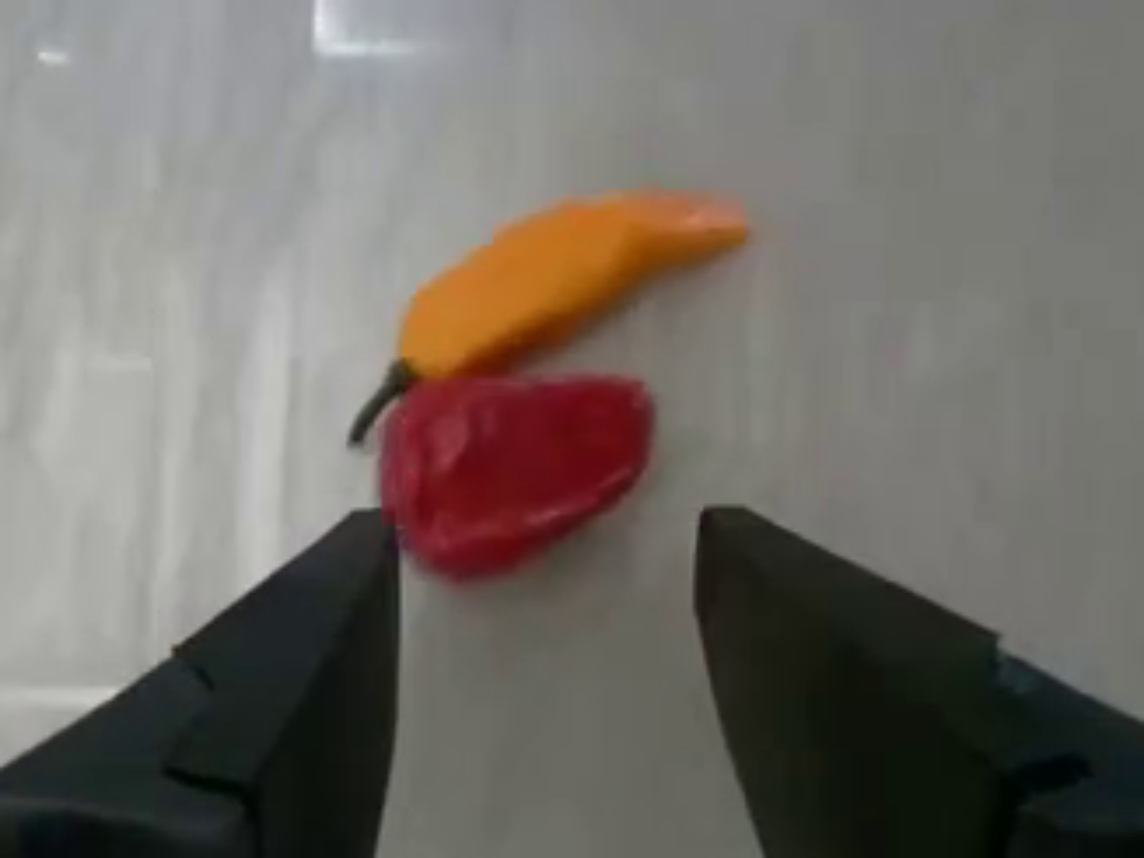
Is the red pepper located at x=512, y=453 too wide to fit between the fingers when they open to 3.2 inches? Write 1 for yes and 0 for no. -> 0
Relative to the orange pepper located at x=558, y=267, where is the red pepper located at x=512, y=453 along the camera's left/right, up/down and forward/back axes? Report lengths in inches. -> 0.3 inches to the left / 1.0 inches down / 0.6 inches back.
